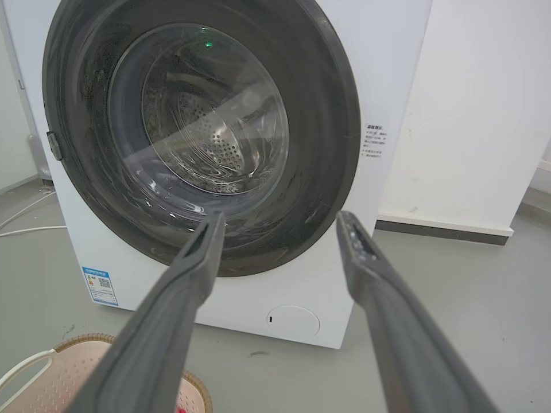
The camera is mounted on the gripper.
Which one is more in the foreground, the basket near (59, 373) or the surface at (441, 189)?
The basket near (59, 373)

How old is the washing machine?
Can't tell from the photo.

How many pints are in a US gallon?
8 pints

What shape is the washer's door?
The washer's door is round.

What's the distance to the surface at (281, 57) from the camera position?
350 mm

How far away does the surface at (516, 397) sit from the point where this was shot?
571 mm

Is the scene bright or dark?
Fairly bright.

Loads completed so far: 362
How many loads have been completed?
362 loads

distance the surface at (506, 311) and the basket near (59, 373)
1068 mm

